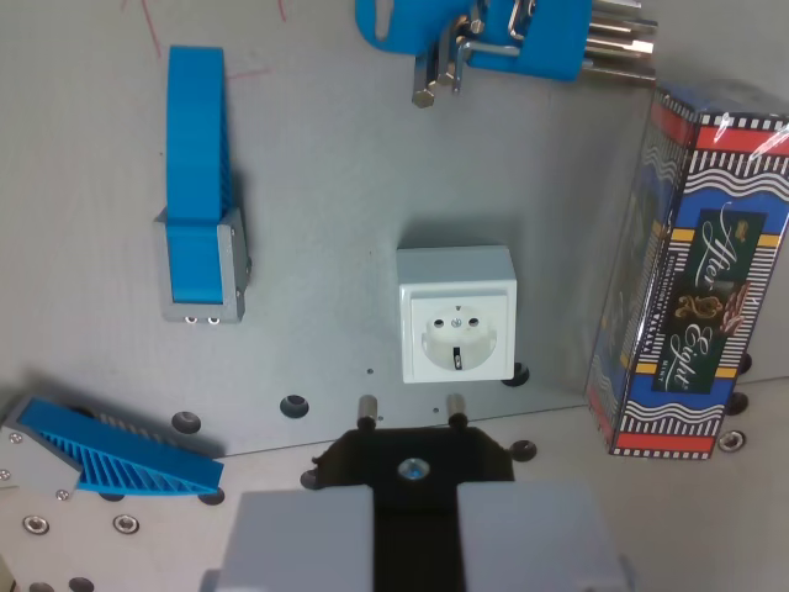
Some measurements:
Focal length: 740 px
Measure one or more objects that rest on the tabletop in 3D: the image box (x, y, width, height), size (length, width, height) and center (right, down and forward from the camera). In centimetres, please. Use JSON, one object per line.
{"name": "blue plastic gripper finger", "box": [166, 47, 67, 258], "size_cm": [12.1, 2.9, 3.9], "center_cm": [-9.9, -6.0, 38.2]}
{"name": "white power socket", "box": [397, 247, 120, 137], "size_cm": [6.3, 6.1, 4.8], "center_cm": [3.4, 0.8, 41.4]}

